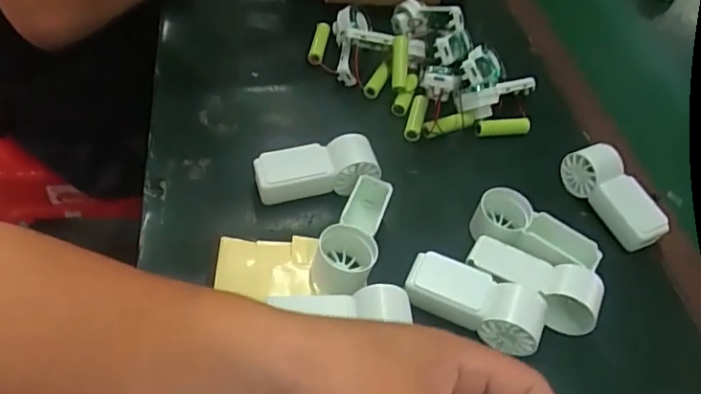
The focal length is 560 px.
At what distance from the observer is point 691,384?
401 mm

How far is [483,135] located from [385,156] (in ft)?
0.31

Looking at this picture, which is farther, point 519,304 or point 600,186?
point 600,186

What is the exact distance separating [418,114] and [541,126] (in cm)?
12.1

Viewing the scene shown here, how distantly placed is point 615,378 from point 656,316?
6.5 centimetres

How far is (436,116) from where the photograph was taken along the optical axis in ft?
1.66

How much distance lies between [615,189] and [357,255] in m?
0.23

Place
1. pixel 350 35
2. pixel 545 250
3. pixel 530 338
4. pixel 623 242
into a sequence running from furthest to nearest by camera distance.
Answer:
pixel 350 35 > pixel 623 242 > pixel 545 250 > pixel 530 338

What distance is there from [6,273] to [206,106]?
247 mm

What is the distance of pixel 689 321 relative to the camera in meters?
0.43

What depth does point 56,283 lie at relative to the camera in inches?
10.91

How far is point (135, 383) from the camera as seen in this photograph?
26.9 centimetres

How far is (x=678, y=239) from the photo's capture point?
47.9cm

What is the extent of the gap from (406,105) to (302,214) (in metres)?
0.15

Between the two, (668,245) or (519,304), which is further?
(668,245)

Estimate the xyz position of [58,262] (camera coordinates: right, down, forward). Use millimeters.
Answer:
(-149, 33, 287)

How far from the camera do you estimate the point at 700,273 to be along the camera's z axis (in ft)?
1.53

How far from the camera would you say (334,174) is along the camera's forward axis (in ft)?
1.39

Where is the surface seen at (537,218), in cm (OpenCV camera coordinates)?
(14.1, 1.6, 42.3)

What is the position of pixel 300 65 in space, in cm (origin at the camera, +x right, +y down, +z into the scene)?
(-5.0, -13.1, 56.0)

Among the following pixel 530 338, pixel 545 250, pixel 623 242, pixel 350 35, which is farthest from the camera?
pixel 350 35

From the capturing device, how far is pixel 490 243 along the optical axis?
41.3cm
